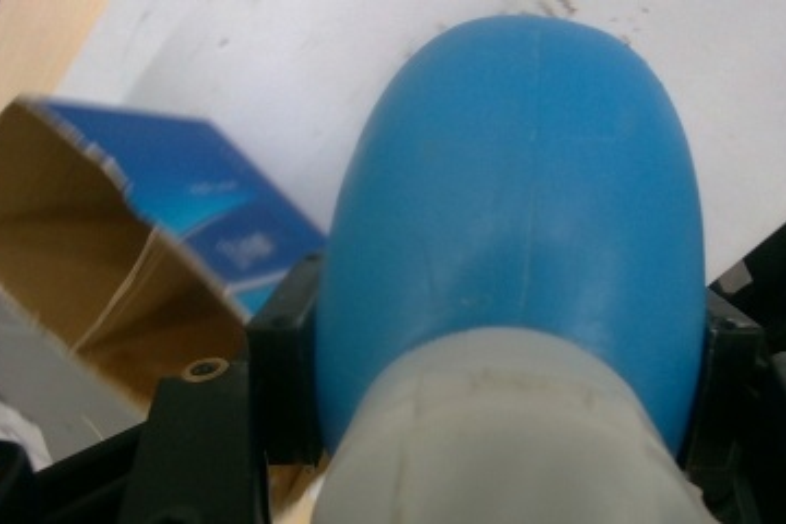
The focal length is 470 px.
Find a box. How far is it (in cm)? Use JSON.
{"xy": [114, 254], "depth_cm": 33.3}
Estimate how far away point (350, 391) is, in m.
0.072
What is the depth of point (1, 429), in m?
1.179
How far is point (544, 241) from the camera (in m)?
0.068
